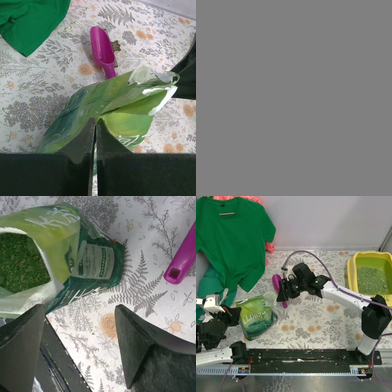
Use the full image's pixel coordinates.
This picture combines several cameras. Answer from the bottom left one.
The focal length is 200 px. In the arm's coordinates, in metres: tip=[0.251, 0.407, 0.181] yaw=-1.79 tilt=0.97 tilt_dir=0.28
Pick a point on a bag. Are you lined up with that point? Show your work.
Bag: pixel (91, 258)
Where the gripper would land if lowered straight down: (148, 289)
Offset right in the picture ≈ -0.044 m
Offset up in the picture ≈ 0.044 m
Picture right, in the arm's axes = (cos(yaw), sin(yaw)) = (cos(-1.79), sin(-1.79)) = (-0.217, -0.976)
Picture up, in the arm's axes = (-sin(yaw), cos(yaw)) = (0.976, -0.217)
Move = offset right × picture right + offset up × picture up = -0.044 × (-0.217, -0.976) + 0.044 × (0.976, -0.217) = (0.052, 0.033) m
New position = tip + move = (0.251, 0.407) + (0.052, 0.033) = (0.303, 0.440) m
Length of the move = √(0.052² + 0.033²) = 0.062 m
Lined up (within 0.02 m)? 0.062 ≥ 0.02, so no
